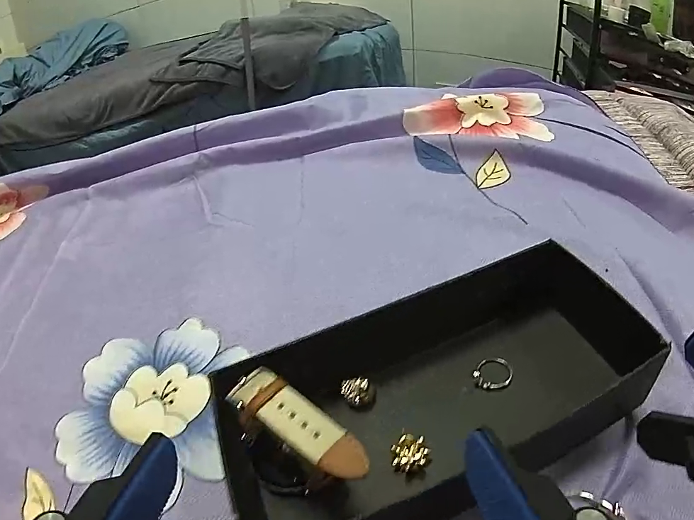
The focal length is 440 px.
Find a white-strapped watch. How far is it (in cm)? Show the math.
Position in the image: (302, 426)
Edges: (289, 447), (317, 406)
Size in pixels = √((317 − 289)² + (447 − 406)²) = 50 px
Physical size ≈ 1.8 cm
Distance from the camera = focal length × physical size ÷ size in pixels = 440 × 1.8 ÷ 50 = 15.8 cm
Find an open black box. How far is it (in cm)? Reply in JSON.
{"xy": [592, 377], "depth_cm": 19.4}
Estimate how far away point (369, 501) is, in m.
0.179
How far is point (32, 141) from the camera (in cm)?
111.4
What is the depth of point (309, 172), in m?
0.391
